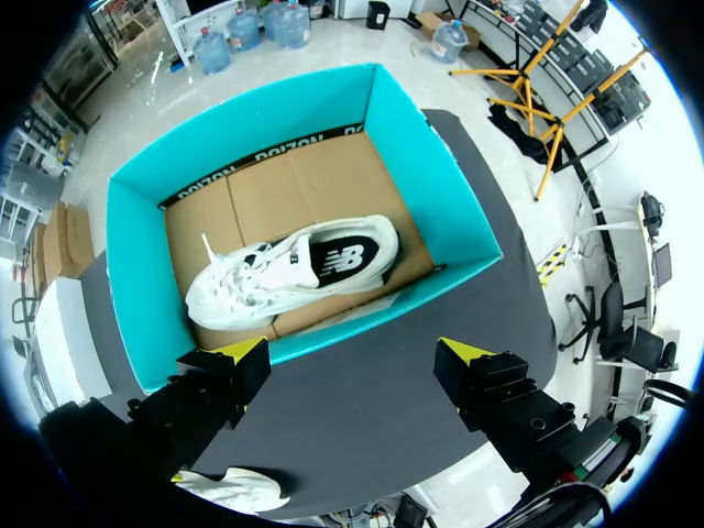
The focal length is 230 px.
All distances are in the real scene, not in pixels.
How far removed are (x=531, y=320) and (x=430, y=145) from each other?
1.302ft

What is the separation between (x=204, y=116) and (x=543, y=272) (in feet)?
6.117

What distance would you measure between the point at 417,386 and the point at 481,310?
167 mm

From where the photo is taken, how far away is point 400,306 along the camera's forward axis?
19.3 cm

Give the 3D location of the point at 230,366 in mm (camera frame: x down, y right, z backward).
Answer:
(37, -43, -67)

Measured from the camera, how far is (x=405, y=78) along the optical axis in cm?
139.1

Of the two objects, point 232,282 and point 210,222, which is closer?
point 232,282

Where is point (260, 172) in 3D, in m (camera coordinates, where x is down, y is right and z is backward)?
(-0.143, -0.154, -0.342)

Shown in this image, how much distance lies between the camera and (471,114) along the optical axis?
4.585 ft

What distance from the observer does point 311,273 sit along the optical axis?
0.209m

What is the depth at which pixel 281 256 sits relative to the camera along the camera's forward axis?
224mm

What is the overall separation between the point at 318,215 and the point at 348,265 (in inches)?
4.12

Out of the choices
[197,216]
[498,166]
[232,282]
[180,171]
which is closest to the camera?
[232,282]

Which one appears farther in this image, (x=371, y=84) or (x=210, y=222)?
(x=210, y=222)

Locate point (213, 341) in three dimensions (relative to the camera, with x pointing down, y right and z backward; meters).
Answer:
(0.125, -0.212, -0.292)

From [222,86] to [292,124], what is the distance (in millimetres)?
1769

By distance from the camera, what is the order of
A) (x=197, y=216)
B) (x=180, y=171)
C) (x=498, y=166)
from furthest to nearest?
(x=498, y=166) > (x=197, y=216) > (x=180, y=171)

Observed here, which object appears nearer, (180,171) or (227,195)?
(180,171)

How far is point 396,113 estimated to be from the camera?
25.6 cm

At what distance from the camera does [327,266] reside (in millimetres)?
280

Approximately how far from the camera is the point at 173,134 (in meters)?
0.192

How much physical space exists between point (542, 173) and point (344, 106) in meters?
2.028

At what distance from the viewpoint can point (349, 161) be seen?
1.177ft
